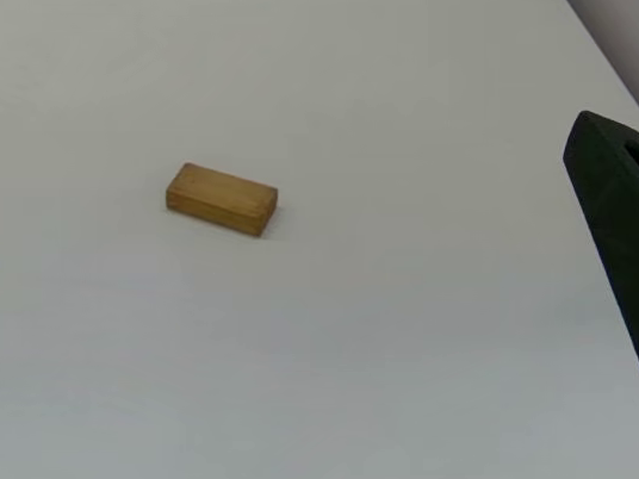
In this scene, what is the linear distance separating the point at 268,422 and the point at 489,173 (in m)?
0.23

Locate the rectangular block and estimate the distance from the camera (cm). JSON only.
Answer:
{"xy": [222, 198], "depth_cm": 43.3}

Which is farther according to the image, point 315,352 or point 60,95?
point 60,95

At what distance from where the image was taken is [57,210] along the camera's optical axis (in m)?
0.43

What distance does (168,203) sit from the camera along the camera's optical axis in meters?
0.44

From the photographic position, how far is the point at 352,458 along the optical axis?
343 millimetres

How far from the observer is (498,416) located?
0.37m

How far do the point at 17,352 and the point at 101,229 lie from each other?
0.09 m

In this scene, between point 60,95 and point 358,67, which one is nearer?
point 60,95

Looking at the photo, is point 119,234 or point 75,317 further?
point 119,234

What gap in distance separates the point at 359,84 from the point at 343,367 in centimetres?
24.7

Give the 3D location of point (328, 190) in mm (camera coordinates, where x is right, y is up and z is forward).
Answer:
(4, 30, 469)

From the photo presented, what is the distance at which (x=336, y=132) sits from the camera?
0.51 metres

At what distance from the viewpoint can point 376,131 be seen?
1.690 ft

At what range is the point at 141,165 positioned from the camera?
47.0 cm

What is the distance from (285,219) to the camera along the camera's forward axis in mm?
446

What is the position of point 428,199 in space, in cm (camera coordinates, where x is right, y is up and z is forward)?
(6.2, 2.4, 47.0)

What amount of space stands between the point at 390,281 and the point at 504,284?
0.195 ft
